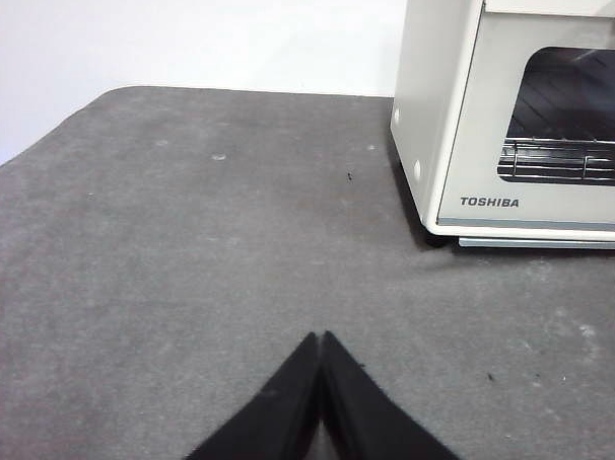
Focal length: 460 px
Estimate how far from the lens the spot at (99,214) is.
Around 0.412 m.
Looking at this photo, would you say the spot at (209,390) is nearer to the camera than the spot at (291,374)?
No.
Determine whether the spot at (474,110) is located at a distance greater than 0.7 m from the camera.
No.
